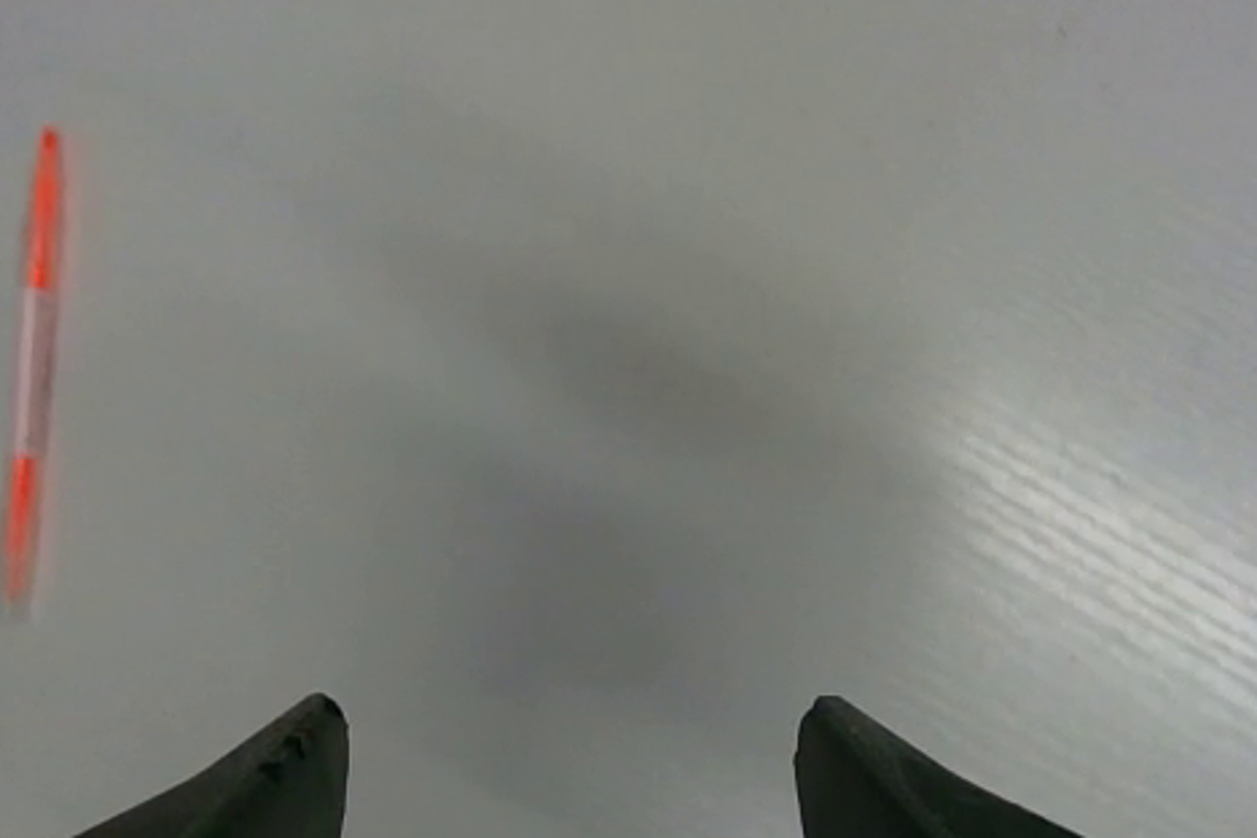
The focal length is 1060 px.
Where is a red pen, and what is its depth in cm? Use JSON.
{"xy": [38, 329], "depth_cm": 30.4}
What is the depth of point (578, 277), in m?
0.266
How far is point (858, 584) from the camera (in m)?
0.256
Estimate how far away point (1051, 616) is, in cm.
24.6
